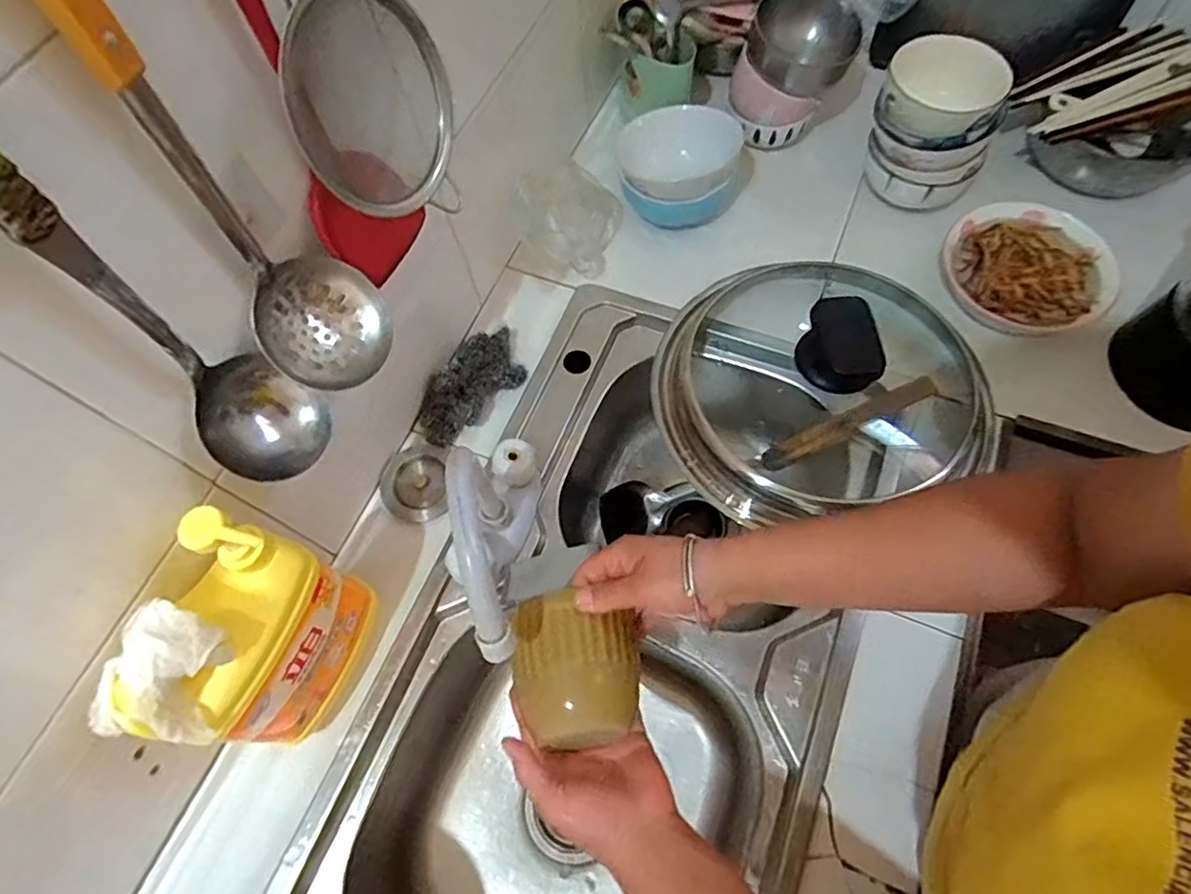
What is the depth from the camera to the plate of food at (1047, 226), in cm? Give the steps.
Opposite edges: (941, 270), (1118, 271)
Real size across the view ~ 19.7 cm
Size in the image = sqrt((1118 - 941)**2 + (271 - 270)**2) = 177 px
Focal length ~ 640 px
Depth = focal length * real size / size in the image = 640 * 19.7 / 177 = 71.2 cm
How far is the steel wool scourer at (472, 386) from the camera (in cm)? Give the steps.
Opposite edges: (416, 424), (512, 337)
Real size across the view ~ 14.4 cm
Size in the image = sqrt((512 - 416)**2 + (424 - 337)**2) = 130 px
Depth = focal length * real size / size in the image = 640 * 14.4 / 130 = 70.9 cm
